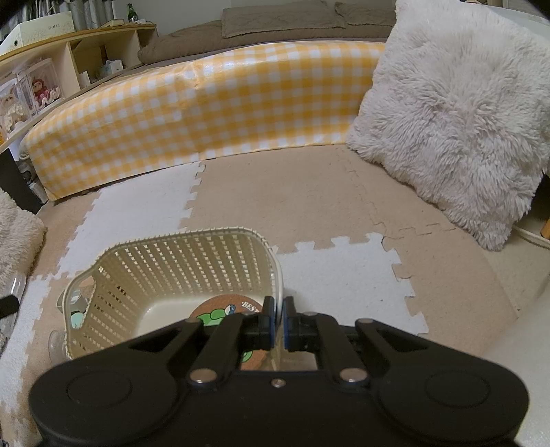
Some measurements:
**Question:** In this picture, how far from the camera is the spot at pixel (277, 219)? [centimeters]
**Answer:** 37.1cm

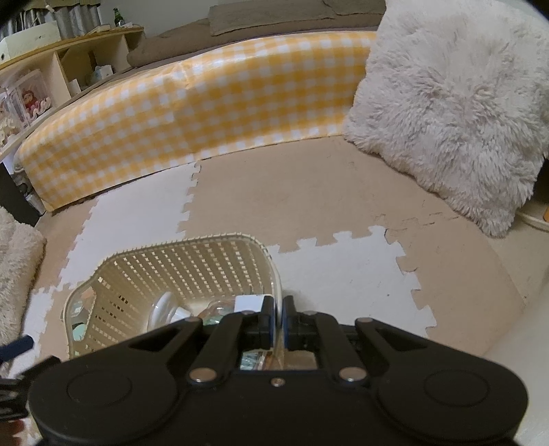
**Question:** In this picture, how far from the camera is the spot at pixel (378, 171)? [centimeters]
**Answer:** 40.4cm

